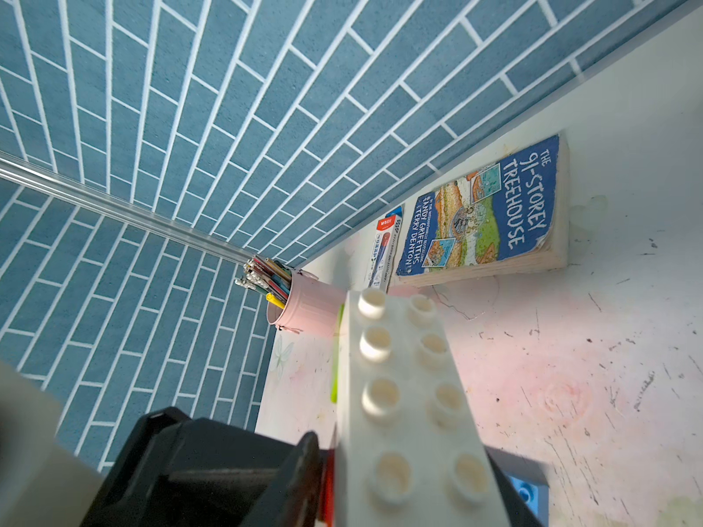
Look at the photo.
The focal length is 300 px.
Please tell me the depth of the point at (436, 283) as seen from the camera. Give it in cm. About 40 cm
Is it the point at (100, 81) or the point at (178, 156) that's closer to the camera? The point at (100, 81)
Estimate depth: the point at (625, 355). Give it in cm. About 21 cm
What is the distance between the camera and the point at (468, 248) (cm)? About 33 cm
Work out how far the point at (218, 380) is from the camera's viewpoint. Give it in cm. About 74 cm
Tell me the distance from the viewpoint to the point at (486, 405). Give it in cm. About 28 cm
